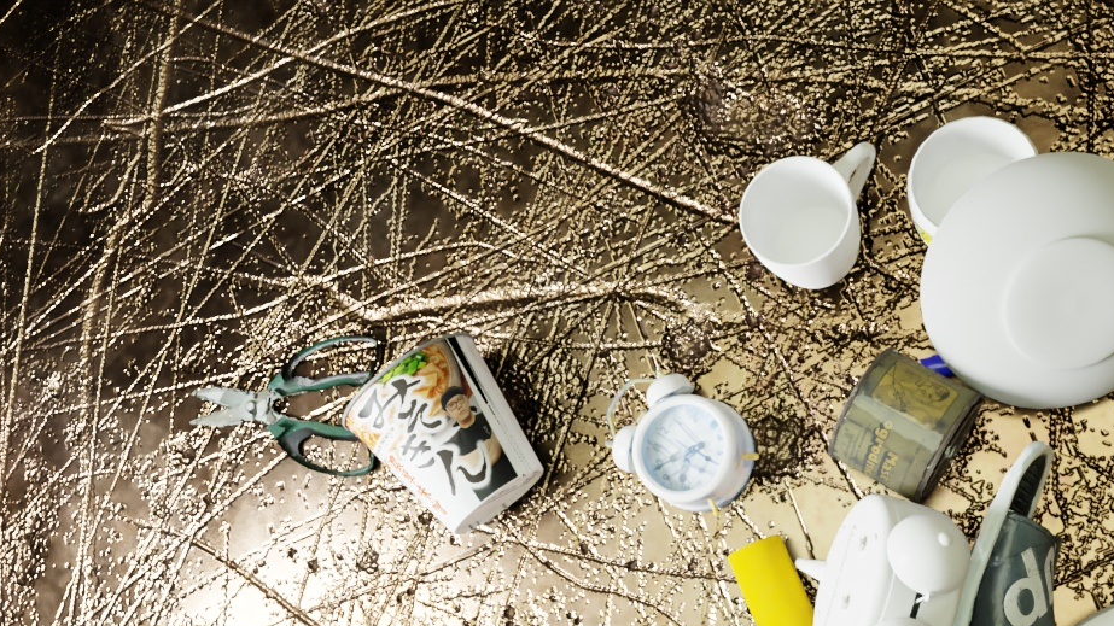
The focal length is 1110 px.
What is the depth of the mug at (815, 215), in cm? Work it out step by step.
Edge pixels: (809, 156), (809, 289)
Actual span parallel to the image plane ≈ 9.9 cm
Apparent span = 289 - 156 = 133 px
Depth = focal length * actual span / apparent span = 1110 * 9.9 / 133 = 82.6 cm
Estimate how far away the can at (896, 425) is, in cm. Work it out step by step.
Edge pixels: (925, 360), (863, 474)
Actual span parallel to the image plane ≈ 9.1 cm
Apparent span = sqrt((925 - 863)^2 + (474 - 360)^2) = 130 px
Depth = focal length * actual span / apparent span = 1110 * 9.1 / 130 = 77.7 cm
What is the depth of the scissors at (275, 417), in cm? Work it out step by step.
Edge pixels: (194, 423), (376, 341)
Actual span parallel to the image plane ≈ 17.6 cm
Apparent span = sqrt((376 - 194)^2 + (423 - 341)^2) = 200 px
Depth = focal length * actual span / apparent span = 1110 * 17.6 / 200 = 97.7 cm
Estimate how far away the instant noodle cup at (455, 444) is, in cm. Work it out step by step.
Edge pixels: (394, 359), (485, 521)
Actual span parallel to the image plane ≈ 14.6 cm
Apparent span = sqrt((485 - 394)^2 + (521 - 359)^2) = 186 px
Depth = focal length * actual span / apparent span = 1110 * 14.6 / 186 = 87.1 cm
